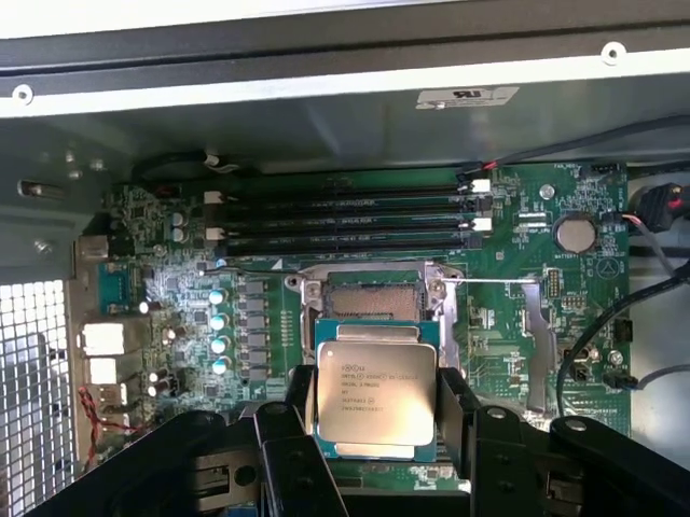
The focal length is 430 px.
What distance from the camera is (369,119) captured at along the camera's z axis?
0.523 feet

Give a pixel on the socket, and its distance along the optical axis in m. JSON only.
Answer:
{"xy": [367, 296], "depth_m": 0.246}

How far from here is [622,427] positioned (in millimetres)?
243

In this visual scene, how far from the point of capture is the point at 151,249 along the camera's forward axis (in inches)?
10.39

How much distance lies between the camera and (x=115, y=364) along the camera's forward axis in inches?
9.40

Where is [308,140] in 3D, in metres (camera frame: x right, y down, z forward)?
(-0.016, -0.055, 0.190)

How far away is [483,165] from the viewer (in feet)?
0.758

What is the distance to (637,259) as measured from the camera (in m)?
0.254

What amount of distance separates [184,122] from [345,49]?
0.296 feet

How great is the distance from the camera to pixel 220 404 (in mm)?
264

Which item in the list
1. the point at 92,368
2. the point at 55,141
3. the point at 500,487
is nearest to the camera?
the point at 500,487

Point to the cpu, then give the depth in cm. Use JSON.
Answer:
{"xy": [375, 389], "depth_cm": 14.1}

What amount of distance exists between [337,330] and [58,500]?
0.091 m

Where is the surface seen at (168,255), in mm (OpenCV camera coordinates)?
(-109, -5, 263)

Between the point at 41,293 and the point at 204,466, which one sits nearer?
the point at 204,466

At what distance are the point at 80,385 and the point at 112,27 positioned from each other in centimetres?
20.6

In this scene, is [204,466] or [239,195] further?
[239,195]

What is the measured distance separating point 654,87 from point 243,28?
4.89 inches

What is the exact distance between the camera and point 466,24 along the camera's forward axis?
93 millimetres
